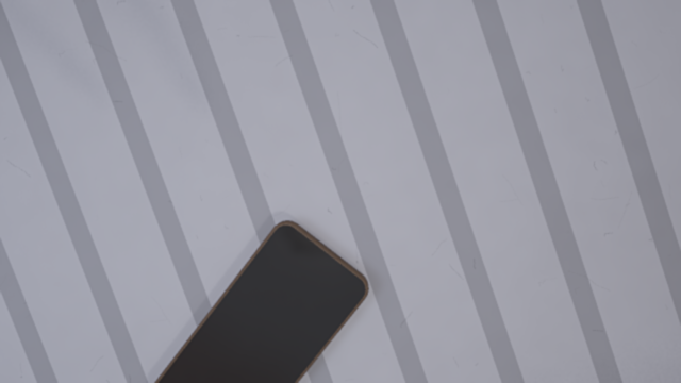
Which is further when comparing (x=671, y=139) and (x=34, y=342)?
(x=34, y=342)

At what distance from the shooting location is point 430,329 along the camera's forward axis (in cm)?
27.0

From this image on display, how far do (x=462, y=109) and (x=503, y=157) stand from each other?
40 millimetres

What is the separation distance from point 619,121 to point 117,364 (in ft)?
1.158

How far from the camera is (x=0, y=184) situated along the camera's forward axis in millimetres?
274

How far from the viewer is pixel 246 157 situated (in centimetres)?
26.7

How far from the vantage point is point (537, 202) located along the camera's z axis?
0.262m

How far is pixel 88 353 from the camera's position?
27.9cm

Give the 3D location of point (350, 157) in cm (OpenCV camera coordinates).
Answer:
(0.6, -2.1, 26.5)

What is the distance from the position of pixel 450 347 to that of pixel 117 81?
10.62 inches

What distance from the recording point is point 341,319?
263mm

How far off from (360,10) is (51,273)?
260 mm

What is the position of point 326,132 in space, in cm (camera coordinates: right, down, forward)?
(-0.9, -3.7, 26.4)

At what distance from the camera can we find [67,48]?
0.877 feet

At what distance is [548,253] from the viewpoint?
26.4 centimetres
